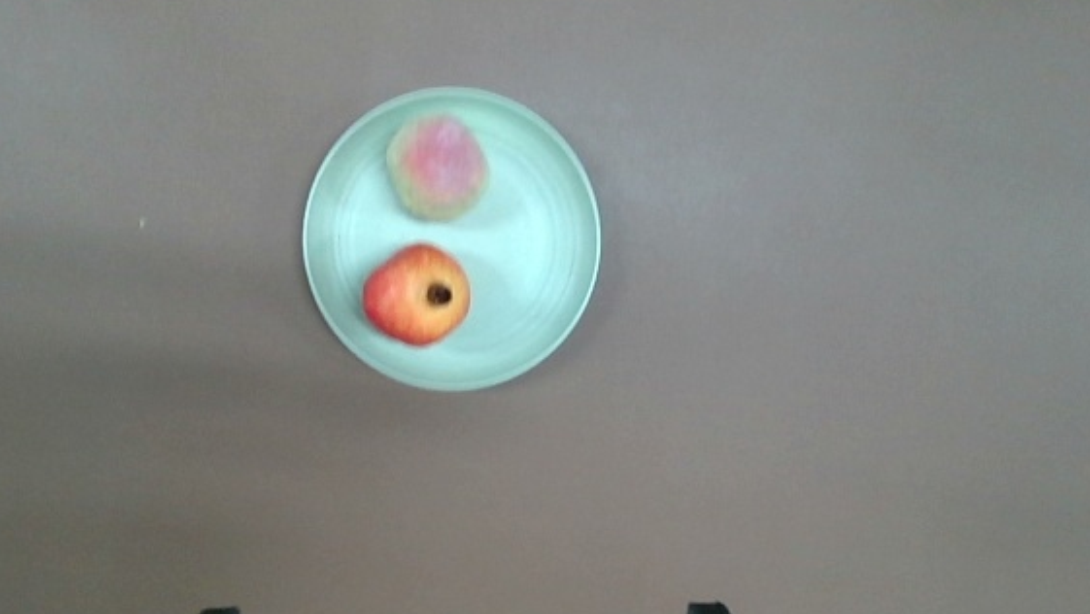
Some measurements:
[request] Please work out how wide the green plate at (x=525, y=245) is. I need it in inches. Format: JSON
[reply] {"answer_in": 8.9}
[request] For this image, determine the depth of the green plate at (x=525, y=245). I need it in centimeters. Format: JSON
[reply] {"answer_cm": 59.2}
